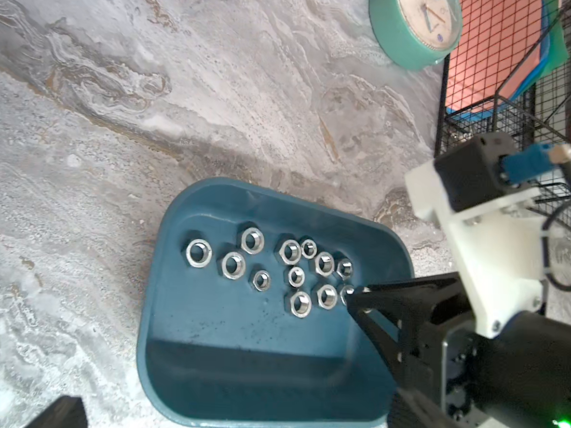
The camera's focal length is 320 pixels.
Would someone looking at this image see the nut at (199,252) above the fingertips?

yes

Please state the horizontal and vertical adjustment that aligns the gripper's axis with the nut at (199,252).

left by 3.4 cm and down by 6.8 cm

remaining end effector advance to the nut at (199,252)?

18.6 cm

